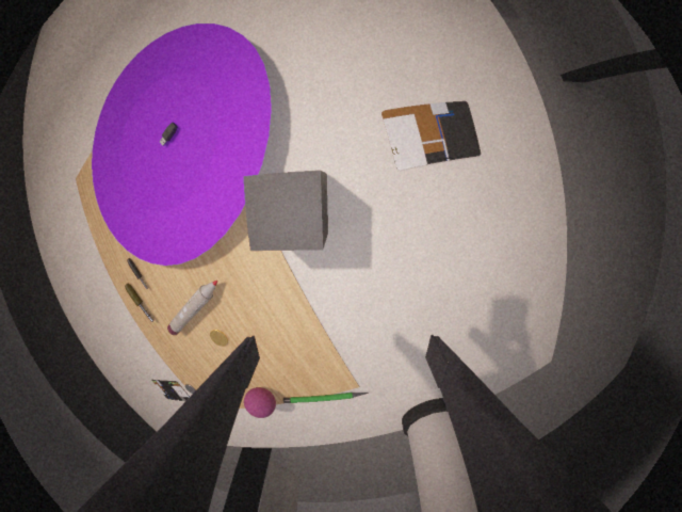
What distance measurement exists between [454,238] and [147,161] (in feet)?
1.061

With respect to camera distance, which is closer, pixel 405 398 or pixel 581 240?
pixel 405 398

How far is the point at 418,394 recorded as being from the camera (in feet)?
0.890

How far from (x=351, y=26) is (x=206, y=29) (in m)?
0.140

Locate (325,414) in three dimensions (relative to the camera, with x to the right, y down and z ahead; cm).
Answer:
(-2.2, 23.0, 28.7)

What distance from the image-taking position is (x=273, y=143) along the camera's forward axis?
0.588ft

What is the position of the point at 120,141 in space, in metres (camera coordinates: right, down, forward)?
(-0.257, -0.134, 0.163)

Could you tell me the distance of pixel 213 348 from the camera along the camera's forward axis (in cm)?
24.9

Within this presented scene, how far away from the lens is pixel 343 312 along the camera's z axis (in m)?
0.229

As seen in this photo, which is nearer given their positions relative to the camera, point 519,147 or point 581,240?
point 519,147

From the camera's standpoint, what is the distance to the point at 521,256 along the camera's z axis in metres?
0.207

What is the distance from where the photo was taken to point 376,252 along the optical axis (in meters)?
0.209

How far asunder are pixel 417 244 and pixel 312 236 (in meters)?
0.104

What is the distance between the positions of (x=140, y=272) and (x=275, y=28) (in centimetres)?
31.1

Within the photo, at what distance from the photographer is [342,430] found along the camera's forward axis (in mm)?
302

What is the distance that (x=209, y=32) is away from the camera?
123 mm

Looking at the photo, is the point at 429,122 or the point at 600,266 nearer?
the point at 429,122
